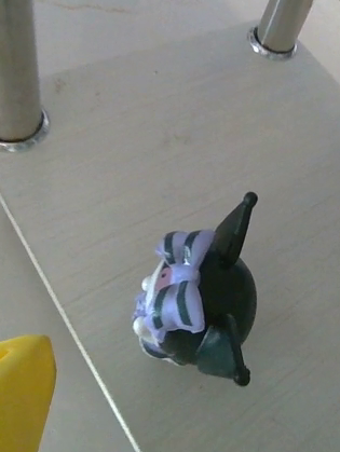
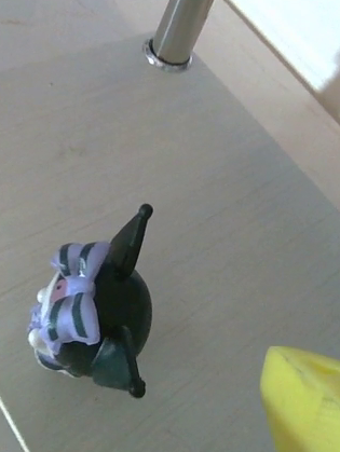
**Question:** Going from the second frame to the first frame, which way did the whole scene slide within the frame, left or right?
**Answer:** Right

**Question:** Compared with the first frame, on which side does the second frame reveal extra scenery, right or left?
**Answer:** Right

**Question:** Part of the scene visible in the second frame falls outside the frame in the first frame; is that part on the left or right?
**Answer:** Right

